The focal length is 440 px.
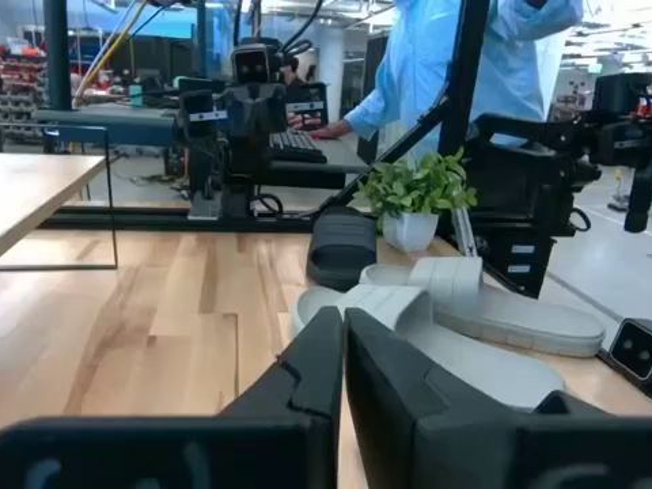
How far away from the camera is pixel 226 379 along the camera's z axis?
37.4 centimetres

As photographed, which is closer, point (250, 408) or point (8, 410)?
point (250, 408)

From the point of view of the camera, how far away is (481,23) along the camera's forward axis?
27.64 inches

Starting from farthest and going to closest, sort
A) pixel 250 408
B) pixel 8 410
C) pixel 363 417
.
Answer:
pixel 8 410, pixel 363 417, pixel 250 408

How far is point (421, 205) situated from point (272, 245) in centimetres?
23.4

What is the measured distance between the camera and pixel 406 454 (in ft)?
0.200

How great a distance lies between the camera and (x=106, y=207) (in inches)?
28.36

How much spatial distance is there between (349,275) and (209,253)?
206 mm

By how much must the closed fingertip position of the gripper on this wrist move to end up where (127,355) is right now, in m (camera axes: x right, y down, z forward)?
(-0.189, 0.083, 0.287)

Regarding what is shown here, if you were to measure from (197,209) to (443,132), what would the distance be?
17.30 inches

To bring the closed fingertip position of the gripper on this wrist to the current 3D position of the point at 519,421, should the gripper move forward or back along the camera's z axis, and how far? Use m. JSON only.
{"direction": "back", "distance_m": 0.074}

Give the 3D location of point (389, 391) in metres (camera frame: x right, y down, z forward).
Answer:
(0.010, 0.023, 0.068)

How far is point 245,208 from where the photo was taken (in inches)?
28.86

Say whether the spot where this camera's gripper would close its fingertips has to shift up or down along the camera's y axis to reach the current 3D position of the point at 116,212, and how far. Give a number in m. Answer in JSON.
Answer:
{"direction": "up", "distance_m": 0.074}

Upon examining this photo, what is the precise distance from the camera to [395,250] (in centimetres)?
70.3

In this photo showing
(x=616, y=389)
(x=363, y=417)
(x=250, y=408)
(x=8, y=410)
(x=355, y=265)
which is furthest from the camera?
(x=355, y=265)

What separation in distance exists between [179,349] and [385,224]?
0.403m

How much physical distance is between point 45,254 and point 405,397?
63.5 centimetres

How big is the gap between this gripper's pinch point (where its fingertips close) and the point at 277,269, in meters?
0.490

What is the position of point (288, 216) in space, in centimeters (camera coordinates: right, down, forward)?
(-6.5, -4.7, 75.2)

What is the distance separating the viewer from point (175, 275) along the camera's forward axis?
1.815ft

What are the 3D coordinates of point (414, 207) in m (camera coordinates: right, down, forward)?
(0.132, -0.056, 0.670)

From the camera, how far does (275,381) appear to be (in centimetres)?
6.8

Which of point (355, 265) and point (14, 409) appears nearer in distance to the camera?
point (14, 409)

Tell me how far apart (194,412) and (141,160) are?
26.08 inches

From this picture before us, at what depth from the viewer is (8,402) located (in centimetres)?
32.8

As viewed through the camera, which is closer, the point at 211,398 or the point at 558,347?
the point at 211,398
